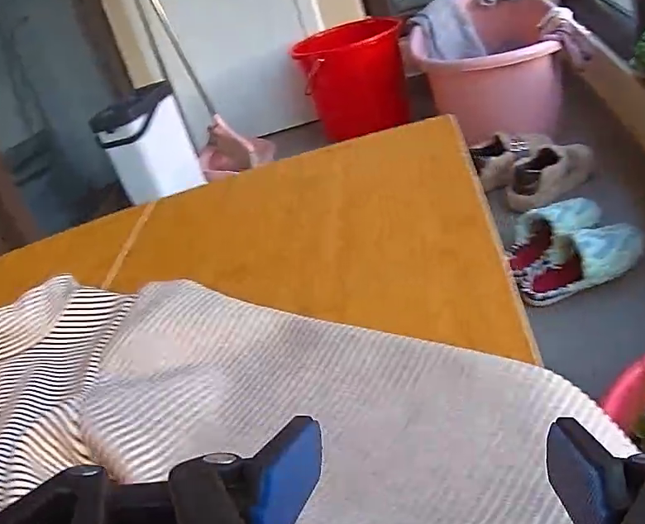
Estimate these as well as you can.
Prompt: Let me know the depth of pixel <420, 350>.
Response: 0.25 m.

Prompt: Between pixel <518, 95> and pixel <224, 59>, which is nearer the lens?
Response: Pixel <518, 95>.

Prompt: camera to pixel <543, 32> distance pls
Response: 1.44 m.

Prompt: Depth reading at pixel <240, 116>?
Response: 2.11 m.

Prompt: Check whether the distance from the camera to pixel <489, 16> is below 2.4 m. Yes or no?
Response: Yes.

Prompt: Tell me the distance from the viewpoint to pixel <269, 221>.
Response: 0.42 m.

